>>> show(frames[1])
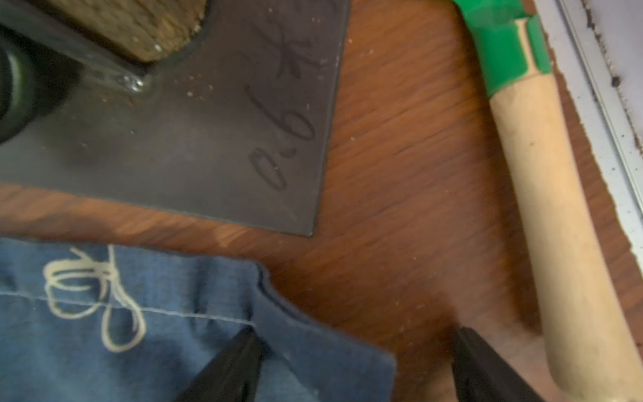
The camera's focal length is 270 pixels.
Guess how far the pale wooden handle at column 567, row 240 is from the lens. 7.9 cm.
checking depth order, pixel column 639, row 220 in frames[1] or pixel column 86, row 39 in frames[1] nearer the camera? Pixel column 86, row 39 in frames[1].
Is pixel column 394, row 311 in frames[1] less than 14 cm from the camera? Yes.
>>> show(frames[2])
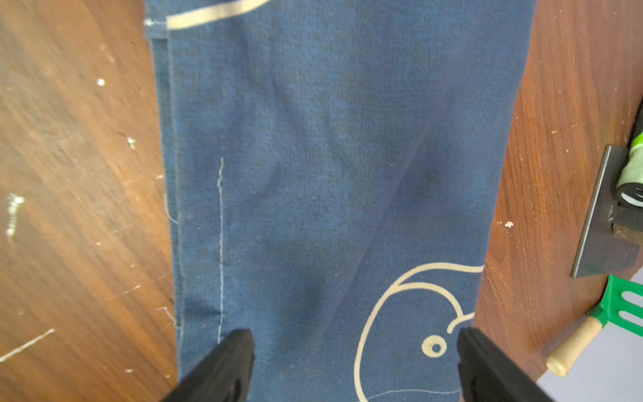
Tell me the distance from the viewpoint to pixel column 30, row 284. 13.6 cm.
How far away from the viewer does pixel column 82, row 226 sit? 13.7 cm.
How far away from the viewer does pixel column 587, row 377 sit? 35.1 cm.
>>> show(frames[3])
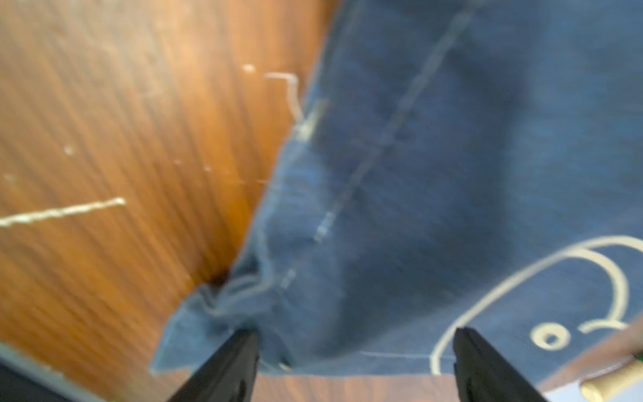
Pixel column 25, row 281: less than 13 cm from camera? Yes.
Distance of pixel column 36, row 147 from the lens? 6.0 cm.
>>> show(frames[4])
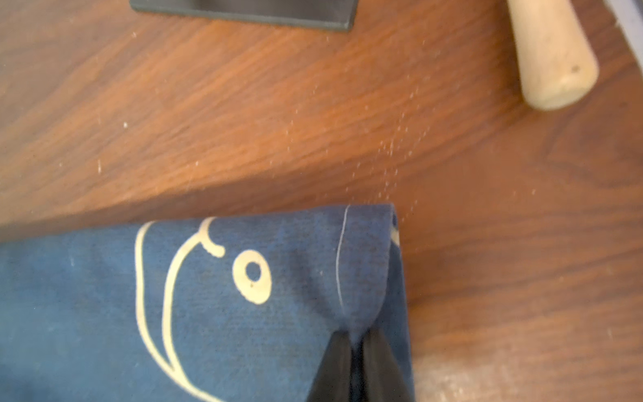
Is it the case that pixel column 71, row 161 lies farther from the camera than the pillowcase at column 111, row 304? Yes.
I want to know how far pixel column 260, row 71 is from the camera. 15.1 cm.
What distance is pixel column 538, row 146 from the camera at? 11.1 cm.
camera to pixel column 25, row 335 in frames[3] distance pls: 9.1 cm.
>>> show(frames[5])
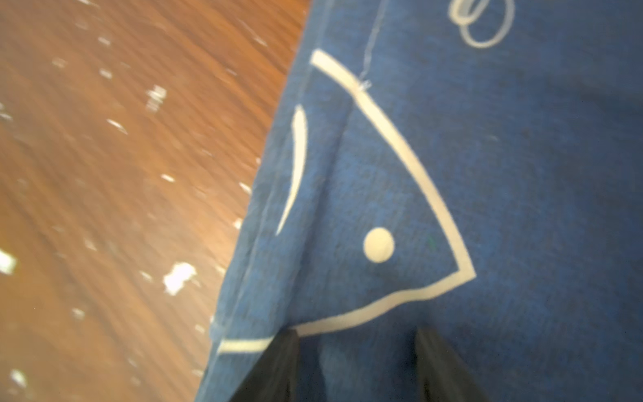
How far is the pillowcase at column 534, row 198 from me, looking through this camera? 8.8 cm.
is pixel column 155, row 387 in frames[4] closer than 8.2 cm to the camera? No.
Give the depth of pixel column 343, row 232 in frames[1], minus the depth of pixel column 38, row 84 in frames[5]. -2.7 cm.
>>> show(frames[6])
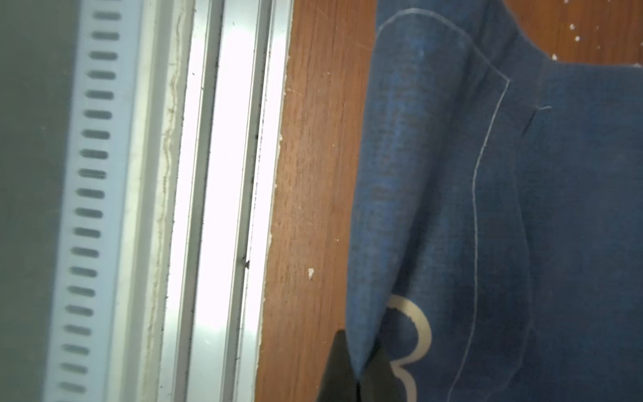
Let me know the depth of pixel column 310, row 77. 15.7 cm.
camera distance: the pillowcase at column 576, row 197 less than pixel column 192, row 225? Yes.
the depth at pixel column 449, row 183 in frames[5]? 9.2 cm.
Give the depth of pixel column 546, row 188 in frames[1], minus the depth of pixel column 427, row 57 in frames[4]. -4.5 cm.
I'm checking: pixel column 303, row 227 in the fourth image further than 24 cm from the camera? No.
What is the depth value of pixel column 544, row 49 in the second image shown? 21.3 cm.
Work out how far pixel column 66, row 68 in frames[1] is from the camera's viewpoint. 9.9 cm.
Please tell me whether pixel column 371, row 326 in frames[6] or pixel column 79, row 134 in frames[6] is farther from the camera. Pixel column 79, row 134 in frames[6].
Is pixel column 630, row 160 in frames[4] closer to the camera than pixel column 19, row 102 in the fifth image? Yes.
